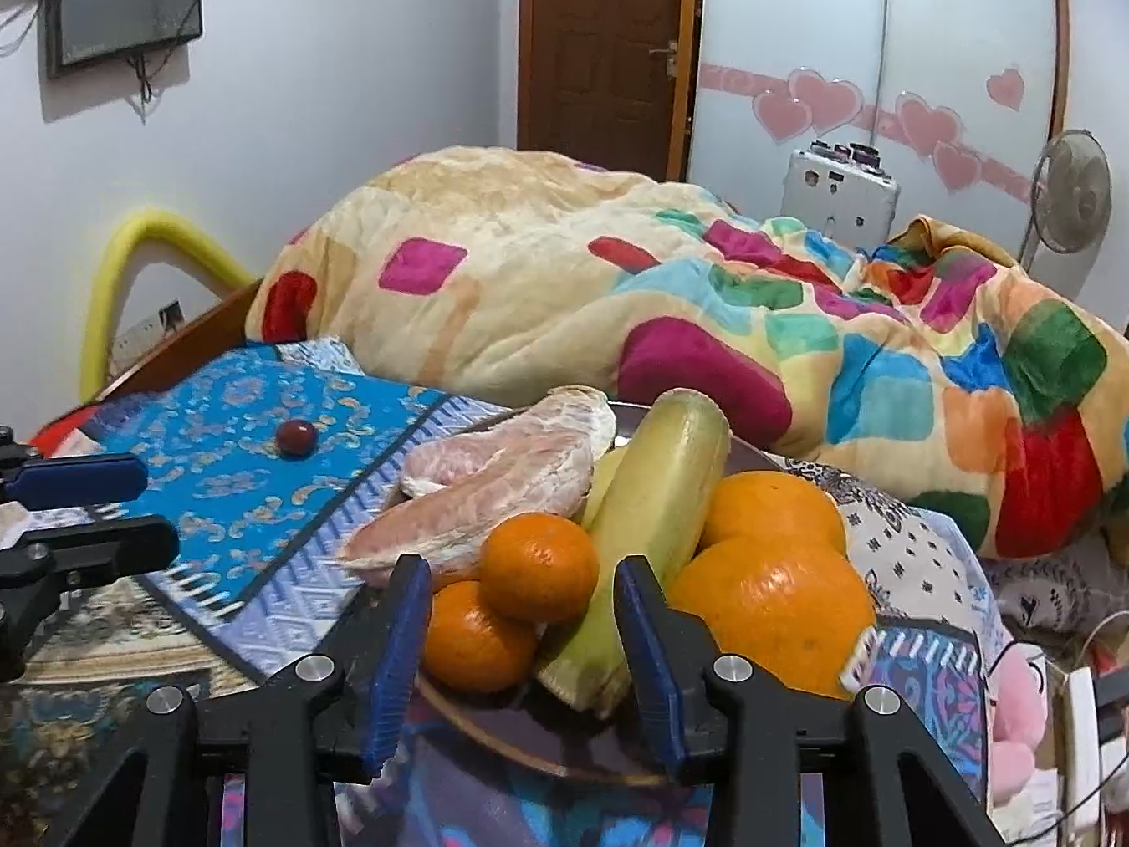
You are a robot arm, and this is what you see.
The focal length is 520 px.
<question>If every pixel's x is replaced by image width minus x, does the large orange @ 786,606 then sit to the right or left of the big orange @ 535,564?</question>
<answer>left</answer>
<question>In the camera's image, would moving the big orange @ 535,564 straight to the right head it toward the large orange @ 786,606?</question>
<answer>yes</answer>
